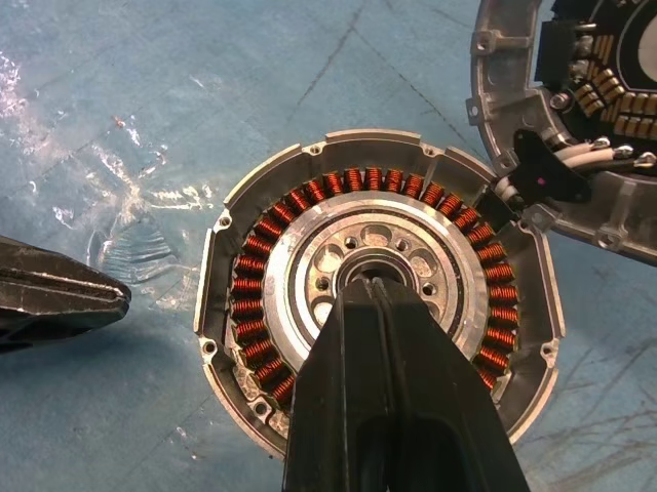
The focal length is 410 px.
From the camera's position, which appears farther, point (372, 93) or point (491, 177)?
point (372, 93)

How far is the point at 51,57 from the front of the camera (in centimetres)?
18.3

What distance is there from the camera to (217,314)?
0.355 ft

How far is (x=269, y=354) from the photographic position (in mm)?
106

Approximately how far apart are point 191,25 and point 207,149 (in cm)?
7.3

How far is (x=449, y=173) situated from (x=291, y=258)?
5.6 centimetres

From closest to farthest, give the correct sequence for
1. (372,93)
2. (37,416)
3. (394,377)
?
(394,377), (37,416), (372,93)

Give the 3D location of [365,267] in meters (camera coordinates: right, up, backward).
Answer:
(0.012, -0.006, -0.115)

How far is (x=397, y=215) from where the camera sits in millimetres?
120

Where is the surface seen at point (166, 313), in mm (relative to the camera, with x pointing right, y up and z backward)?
(-53, -22, -137)

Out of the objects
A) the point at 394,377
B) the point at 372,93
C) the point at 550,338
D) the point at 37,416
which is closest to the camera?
the point at 394,377

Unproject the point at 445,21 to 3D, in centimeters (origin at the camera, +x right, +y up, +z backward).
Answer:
(5.7, 10.8, -19.2)

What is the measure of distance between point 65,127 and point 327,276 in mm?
134

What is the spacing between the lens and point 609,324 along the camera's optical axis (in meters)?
0.136

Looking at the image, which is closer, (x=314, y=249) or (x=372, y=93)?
(x=314, y=249)

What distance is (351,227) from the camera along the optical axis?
0.117 meters

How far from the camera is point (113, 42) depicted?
0.613 ft

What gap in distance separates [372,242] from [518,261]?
0.042m

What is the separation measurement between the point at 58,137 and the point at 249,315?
121mm

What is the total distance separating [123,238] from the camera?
149 millimetres

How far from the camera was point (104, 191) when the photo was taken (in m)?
0.156

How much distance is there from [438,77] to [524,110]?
80 millimetres
